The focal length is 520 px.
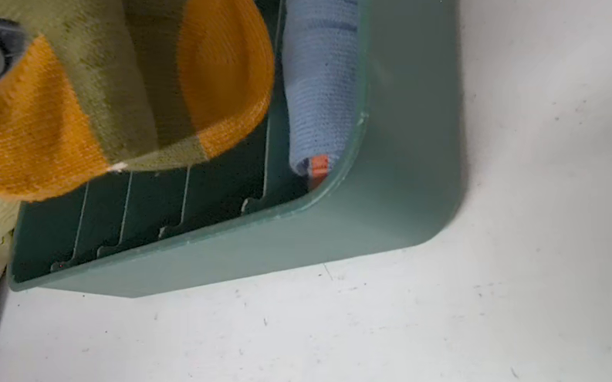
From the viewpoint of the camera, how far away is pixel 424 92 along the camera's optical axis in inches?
7.97

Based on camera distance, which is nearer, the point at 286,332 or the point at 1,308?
the point at 286,332

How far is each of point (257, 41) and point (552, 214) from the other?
12.8 cm

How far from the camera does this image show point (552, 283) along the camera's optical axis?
0.185 m

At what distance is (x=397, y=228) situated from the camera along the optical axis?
0.206 m

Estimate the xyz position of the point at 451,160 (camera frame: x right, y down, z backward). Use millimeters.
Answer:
(61, -11, -212)

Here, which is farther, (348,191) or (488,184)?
(488,184)

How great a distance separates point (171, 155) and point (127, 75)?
1.43 inches

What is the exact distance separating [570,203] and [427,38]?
0.274 feet

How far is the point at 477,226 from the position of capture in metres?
0.214

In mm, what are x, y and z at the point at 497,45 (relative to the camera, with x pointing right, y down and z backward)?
(88, -61, -234)

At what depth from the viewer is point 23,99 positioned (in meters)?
0.161

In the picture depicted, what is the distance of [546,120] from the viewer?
206 millimetres

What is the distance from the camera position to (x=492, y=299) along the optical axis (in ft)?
0.656

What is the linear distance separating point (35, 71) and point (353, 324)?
0.162m

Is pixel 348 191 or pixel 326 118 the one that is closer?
pixel 348 191

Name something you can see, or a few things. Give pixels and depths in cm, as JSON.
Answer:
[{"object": "blue-grey sock roll", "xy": [326, 41], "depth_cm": 20.0}, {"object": "green divided tray", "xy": [412, 89], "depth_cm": 19.4}]

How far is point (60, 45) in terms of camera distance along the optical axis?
0.164m
